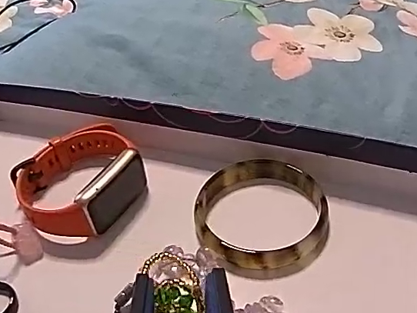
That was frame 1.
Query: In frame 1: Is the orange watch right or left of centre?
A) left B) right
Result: A)
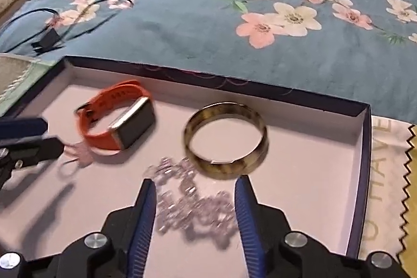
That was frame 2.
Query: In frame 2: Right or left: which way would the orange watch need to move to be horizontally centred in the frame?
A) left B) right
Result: B)
